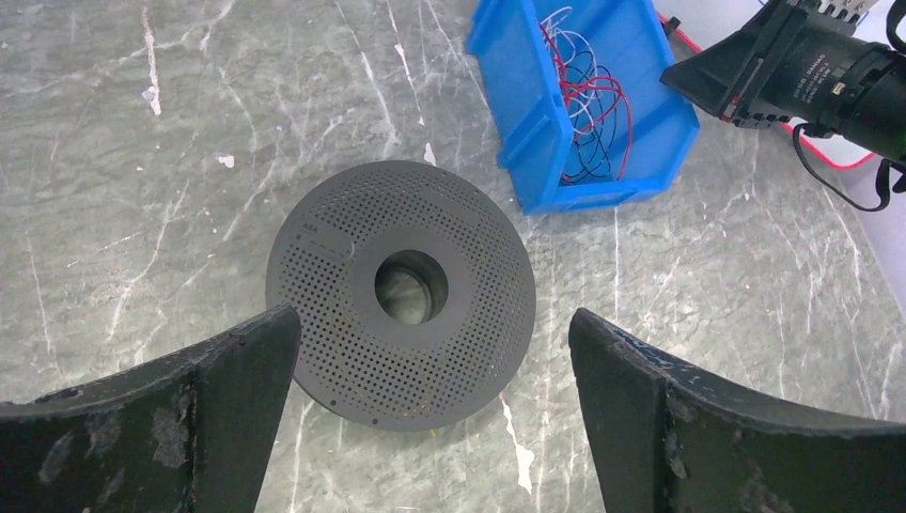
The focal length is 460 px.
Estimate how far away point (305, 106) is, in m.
0.419
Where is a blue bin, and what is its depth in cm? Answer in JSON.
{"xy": [618, 24], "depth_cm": 47.3}
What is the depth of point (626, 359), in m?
0.099
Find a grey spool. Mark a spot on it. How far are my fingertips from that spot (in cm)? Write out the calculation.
Where the fingertips would meet: at (432, 313), depth ≈ 14.9 cm
Grey spool: at (391, 218), depth ≈ 34.3 cm
Ahead = object depth - fingertip depth = 34.3 - 14.9 = 19.4 cm
Right of the fingertips ≈ -3.9 cm
Down from the fingertips ≈ -4.8 cm
Total distance = √(ahead² + right² + down²) = √(19.4² + (-3.9)² + (-4.8)²) = 20.4 cm
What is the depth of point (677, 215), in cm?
53.0
